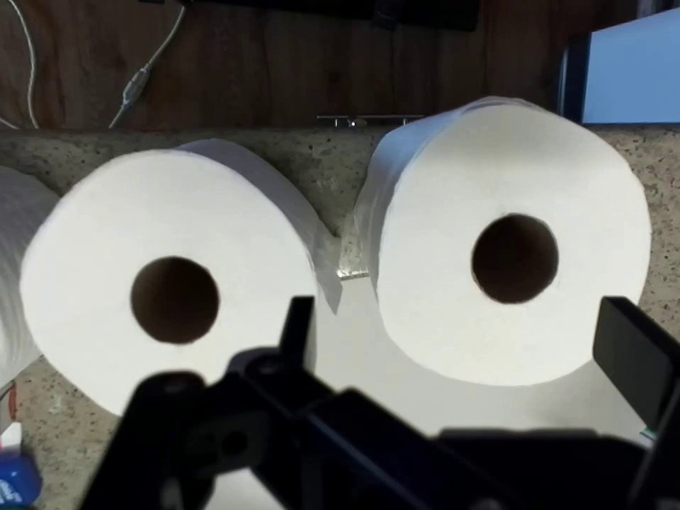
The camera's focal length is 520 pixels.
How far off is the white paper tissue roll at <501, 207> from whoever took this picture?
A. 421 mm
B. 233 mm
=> B
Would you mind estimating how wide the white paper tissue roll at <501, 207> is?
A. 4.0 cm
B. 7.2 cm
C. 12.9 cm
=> C
